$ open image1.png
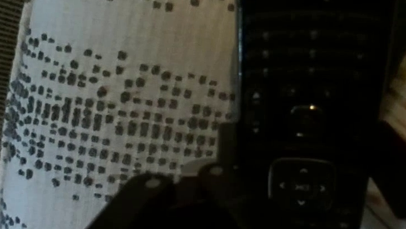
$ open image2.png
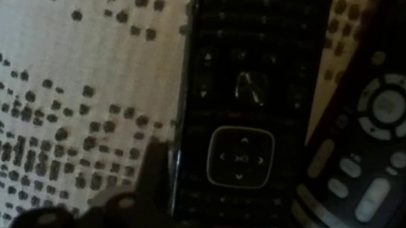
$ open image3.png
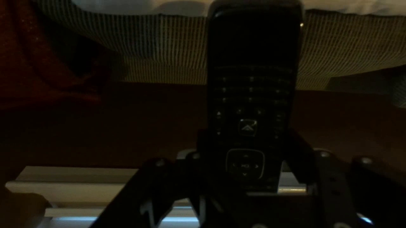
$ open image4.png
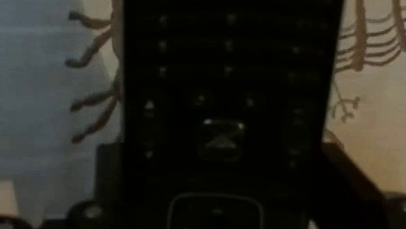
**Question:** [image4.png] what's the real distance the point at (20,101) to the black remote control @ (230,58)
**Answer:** Approx. 4.5 inches

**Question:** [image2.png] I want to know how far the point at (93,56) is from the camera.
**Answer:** Approx. 7.6 inches

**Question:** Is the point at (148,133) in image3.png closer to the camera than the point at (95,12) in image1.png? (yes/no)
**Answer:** No

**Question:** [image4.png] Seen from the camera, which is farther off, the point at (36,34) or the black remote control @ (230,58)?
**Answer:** The point at (36,34)

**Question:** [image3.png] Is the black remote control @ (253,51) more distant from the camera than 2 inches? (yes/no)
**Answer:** Yes

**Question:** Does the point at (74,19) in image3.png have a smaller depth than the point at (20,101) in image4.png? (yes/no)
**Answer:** No

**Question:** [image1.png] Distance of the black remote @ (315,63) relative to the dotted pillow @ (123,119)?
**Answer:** Approx. 5.1 inches

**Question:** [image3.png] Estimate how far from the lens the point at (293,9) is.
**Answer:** Approx. 4.6 inches

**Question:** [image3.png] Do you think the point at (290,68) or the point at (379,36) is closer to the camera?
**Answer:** The point at (290,68)

